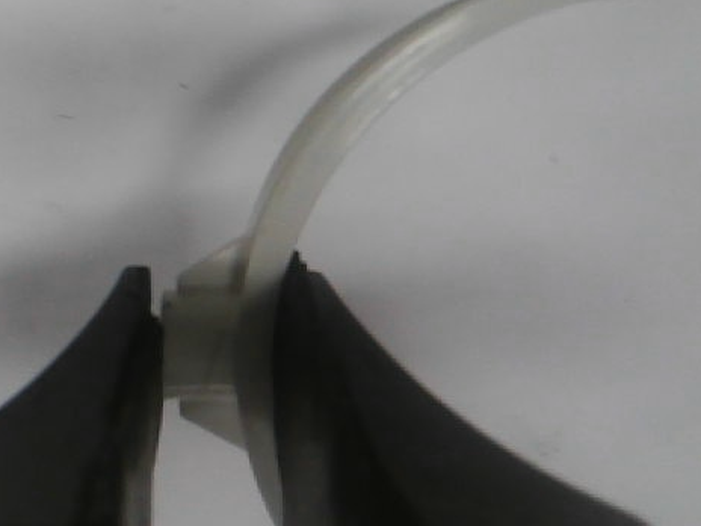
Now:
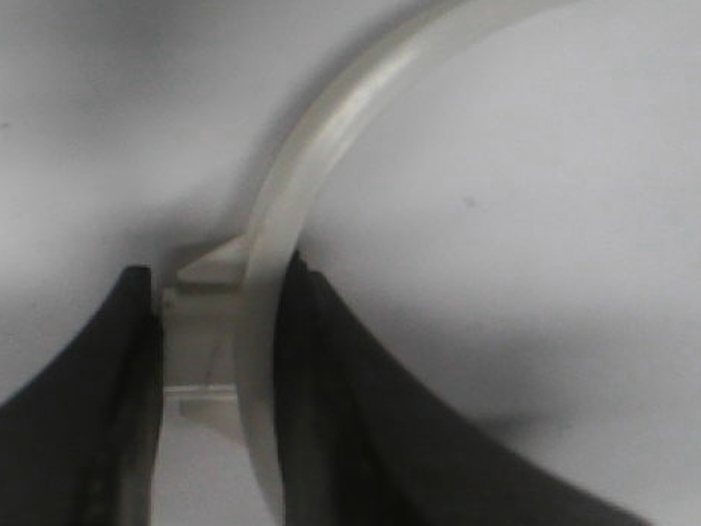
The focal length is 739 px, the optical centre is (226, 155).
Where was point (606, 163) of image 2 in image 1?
[628, 128]
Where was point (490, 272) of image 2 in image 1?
[565, 204]
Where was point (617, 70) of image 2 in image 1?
[626, 69]
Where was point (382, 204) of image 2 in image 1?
[494, 166]
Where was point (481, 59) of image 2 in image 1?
[542, 71]
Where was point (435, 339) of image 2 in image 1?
[537, 250]
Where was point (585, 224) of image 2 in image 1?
[621, 168]
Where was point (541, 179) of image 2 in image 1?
[589, 142]
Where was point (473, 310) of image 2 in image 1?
[558, 230]
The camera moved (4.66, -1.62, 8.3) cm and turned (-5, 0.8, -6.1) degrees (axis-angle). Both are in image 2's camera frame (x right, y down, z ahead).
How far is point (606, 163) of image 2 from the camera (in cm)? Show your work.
Match in image 1: (628, 128)
Lens distortion: small
Without the rotation = (628, 128) rotated by (5, -0.8, 6.1) degrees = (621, 106)
Parallax in y = 106 − 163 = -57 px
Pixels from centre = 106 − 155 = -49 px
Depth = (focal length × move down − pixels from centre × move ahead) ÷ parallax = (739 × (-1.62) − (-49) × 8.3) ÷ (-57) = (-1197.18 − (-406.7)) ÷ (-57) = -790.48 ÷ (-57) = 13.9 cm
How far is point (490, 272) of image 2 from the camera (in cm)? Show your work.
Match in image 1: (565, 204)
Lens distortion: small
Without the rotation = (565, 204) rotated by (5, -0.8, 6.1) degrees = (548, 174)
Parallax in y = 174 − 272 = -98 px
Pixels from centre = 174 − 155 = 19 px
Depth = (focal length × move down − pixels from centre × move ahead) ÷ parallax = (739 × (-1.62) − 19 × 8.3) ÷ (-98) = (-1197.18 − 157.7) ÷ (-98) = -1354.88 ÷ (-98) = 13.8 cm
